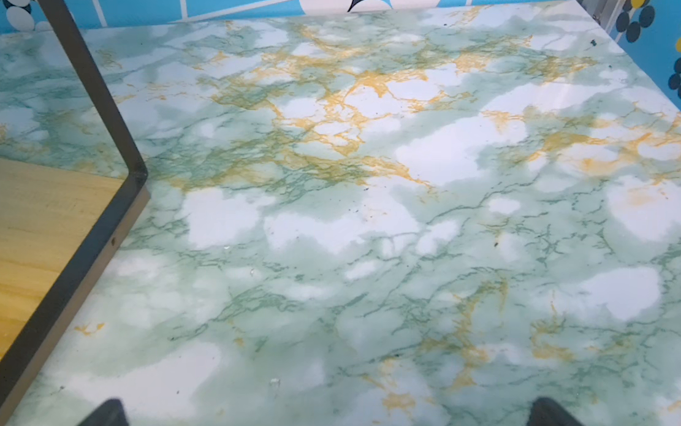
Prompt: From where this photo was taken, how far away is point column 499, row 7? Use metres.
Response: Along the camera's viewing axis, point column 499, row 7 is 0.377 m out.

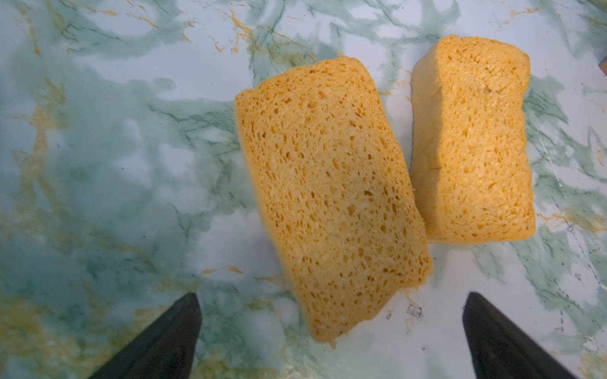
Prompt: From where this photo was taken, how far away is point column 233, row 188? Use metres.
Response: Along the camera's viewing axis, point column 233, row 188 is 0.149 m out.

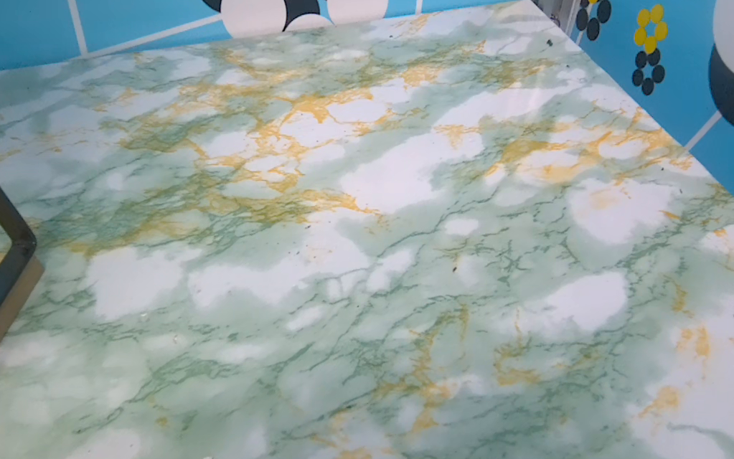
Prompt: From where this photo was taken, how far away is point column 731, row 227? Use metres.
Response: Along the camera's viewing axis, point column 731, row 227 is 0.244 m out.

